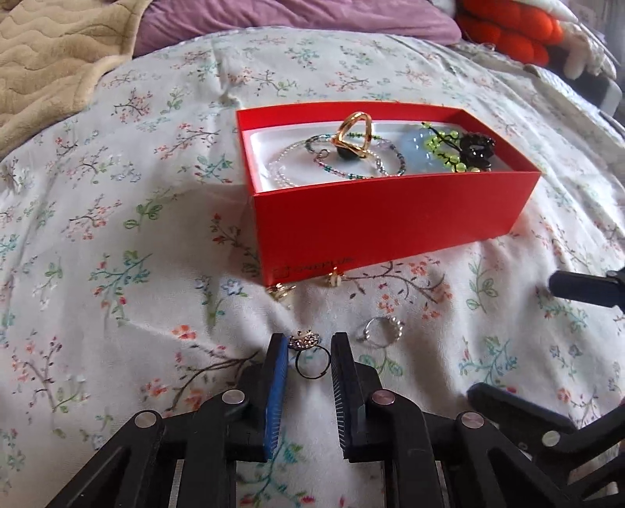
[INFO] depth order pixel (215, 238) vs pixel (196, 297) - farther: Pixel (215, 238).
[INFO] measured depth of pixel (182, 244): 15.3 cm.
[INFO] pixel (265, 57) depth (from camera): 30.5 cm.
